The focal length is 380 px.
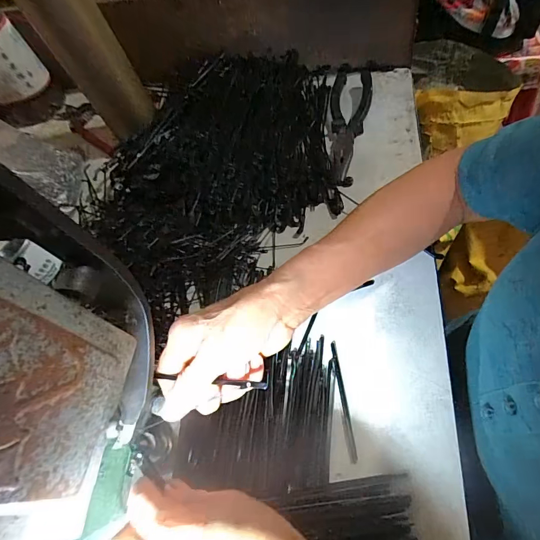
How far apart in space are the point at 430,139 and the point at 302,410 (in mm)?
433

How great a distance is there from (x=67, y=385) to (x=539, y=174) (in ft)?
0.985

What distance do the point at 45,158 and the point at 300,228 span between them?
30.7cm

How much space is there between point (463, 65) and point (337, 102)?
0.406 m

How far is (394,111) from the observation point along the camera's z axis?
47.4 centimetres

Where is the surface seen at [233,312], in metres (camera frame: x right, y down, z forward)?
(-0.021, 0.029, 0.265)

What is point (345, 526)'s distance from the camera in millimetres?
269

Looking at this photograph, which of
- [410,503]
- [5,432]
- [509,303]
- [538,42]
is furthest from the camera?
[538,42]

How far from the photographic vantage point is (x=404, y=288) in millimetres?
353

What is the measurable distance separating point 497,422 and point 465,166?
0.204m

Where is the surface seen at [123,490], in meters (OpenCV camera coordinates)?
(-0.103, 0.163, 0.305)

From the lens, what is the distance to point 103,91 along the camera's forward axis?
1.537 feet

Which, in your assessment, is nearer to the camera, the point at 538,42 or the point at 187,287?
the point at 187,287

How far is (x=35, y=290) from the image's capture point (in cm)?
16.5

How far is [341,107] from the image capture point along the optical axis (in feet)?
1.681

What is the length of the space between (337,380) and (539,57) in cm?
102.2

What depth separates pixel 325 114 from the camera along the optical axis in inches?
19.44

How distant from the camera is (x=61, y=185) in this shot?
1.570 ft

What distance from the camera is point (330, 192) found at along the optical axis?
1.393 ft

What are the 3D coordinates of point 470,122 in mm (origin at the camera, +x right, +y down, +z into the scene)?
(298, -217, 512)

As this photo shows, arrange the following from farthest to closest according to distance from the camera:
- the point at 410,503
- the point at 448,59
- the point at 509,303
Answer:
the point at 448,59, the point at 410,503, the point at 509,303

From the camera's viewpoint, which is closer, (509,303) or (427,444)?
(509,303)
